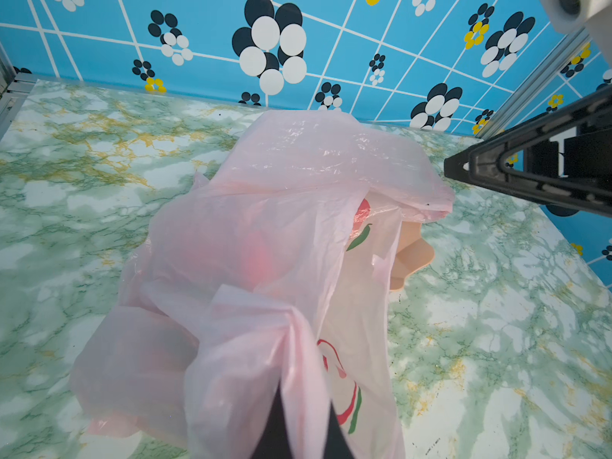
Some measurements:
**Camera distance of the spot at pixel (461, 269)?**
19.0 in.

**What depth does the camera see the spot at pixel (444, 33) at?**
22.1 in.

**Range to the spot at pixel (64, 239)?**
12.0 in.

